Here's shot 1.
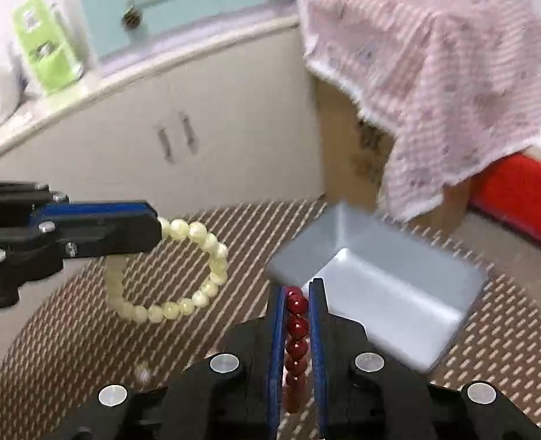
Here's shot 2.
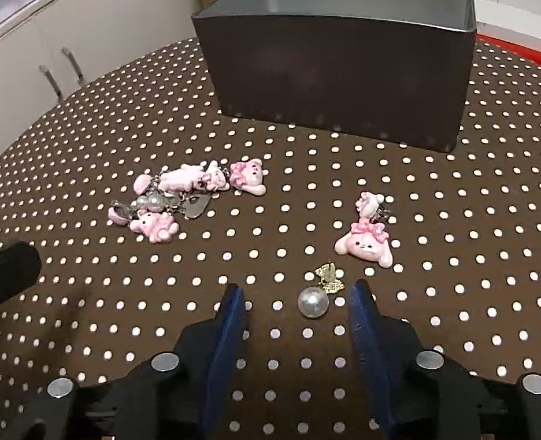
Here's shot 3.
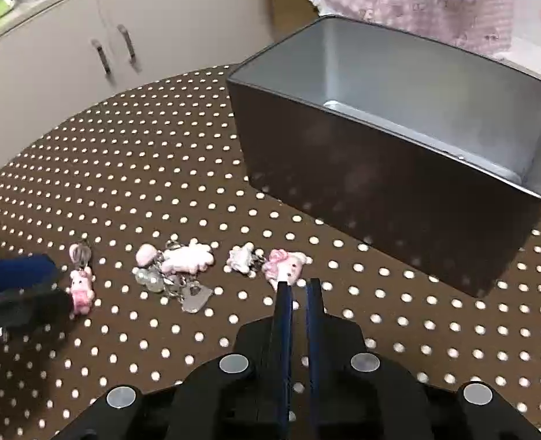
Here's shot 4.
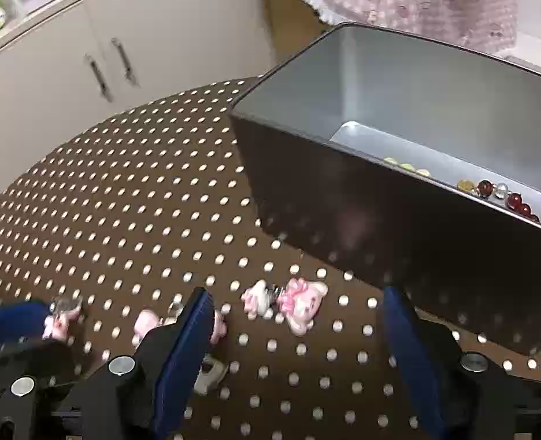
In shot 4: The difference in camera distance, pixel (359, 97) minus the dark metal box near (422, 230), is 9.0 centimeters.
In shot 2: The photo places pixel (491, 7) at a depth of 96.7 centimeters.
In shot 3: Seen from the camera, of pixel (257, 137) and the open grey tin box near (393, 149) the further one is pixel (257, 137).
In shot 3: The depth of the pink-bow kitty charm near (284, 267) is 16.0 centimeters.
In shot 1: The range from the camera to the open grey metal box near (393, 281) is 31.1 centimeters.
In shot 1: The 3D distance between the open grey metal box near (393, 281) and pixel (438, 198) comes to 62.8 centimeters.
